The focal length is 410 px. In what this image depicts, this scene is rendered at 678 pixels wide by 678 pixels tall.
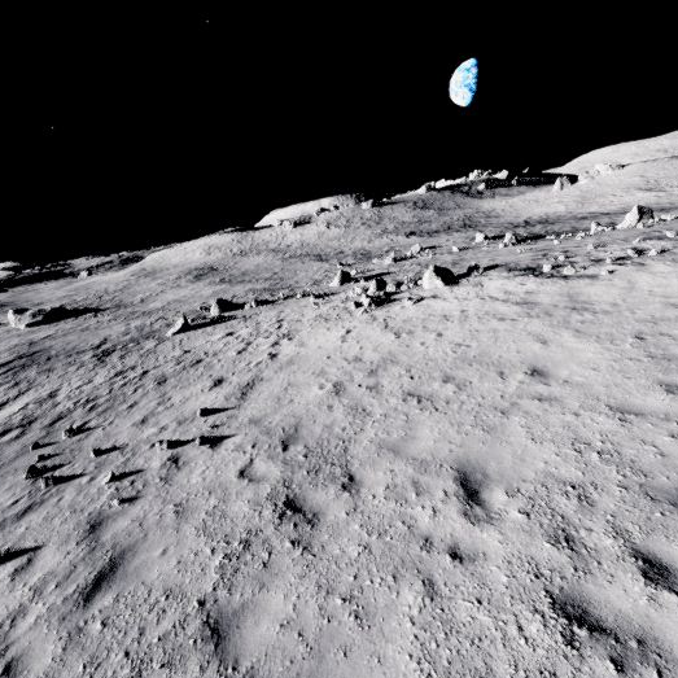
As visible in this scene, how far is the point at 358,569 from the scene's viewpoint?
559cm

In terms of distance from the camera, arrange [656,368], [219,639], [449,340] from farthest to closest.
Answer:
[449,340]
[656,368]
[219,639]

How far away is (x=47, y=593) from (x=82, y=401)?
12.3m

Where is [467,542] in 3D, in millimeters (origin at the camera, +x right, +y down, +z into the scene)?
(1647, 2634, 5633)

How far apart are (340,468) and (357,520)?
1.46 metres

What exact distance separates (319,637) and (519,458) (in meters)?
4.03

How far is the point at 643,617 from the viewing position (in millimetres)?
4330

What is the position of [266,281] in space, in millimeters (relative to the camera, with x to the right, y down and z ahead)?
(-8933, -7008, 49644)

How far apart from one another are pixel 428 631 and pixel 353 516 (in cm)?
209

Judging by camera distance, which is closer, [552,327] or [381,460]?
[381,460]

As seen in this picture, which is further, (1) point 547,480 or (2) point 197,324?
(2) point 197,324

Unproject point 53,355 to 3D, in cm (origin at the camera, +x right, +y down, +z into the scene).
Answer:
(-2074, 119, 2886)

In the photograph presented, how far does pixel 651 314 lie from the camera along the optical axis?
10605 mm

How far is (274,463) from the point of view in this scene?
27.9ft

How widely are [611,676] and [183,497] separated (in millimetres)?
6806

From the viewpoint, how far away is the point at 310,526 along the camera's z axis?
6533mm

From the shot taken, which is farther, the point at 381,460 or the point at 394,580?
the point at 381,460

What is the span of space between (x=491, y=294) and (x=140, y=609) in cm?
1502

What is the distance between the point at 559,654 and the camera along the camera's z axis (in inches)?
165

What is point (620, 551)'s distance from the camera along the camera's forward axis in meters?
5.03

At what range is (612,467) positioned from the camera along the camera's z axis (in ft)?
20.6

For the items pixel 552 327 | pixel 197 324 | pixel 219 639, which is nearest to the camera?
pixel 219 639

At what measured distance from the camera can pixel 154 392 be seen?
51.5 ft
